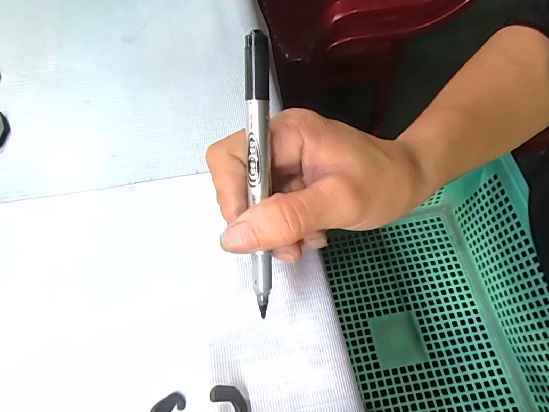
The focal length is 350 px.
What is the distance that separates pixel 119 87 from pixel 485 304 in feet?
1.235

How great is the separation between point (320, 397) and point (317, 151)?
117 mm

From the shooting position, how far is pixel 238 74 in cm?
26.2

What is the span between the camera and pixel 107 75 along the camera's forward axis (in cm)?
26.3

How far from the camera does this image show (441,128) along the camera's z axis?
0.198 meters

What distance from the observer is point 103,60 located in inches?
10.65

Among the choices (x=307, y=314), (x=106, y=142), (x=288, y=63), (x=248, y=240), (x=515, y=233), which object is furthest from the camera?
(x=288, y=63)

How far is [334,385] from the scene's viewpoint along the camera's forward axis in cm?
17.2

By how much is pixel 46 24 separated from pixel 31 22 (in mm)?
14

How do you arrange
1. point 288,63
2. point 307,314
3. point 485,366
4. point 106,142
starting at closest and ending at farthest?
point 307,314 → point 106,142 → point 485,366 → point 288,63

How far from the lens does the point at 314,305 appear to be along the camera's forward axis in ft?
0.622

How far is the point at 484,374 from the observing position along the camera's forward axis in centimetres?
32.1

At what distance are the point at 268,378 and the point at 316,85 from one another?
2.421ft

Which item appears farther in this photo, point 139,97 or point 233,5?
point 233,5

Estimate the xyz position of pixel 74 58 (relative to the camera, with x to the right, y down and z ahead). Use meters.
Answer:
(-0.152, -0.112, 0.269)

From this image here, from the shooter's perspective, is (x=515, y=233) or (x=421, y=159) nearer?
(x=421, y=159)

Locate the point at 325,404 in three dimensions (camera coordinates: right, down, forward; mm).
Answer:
(24, 95, 169)

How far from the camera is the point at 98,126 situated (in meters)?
0.240

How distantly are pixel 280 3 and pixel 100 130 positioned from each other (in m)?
0.790

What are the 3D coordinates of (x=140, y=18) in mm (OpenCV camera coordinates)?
(-110, -154, 289)

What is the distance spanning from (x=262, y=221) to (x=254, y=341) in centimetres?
7.6

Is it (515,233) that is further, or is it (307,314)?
(515,233)

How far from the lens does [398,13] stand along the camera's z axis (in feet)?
1.985
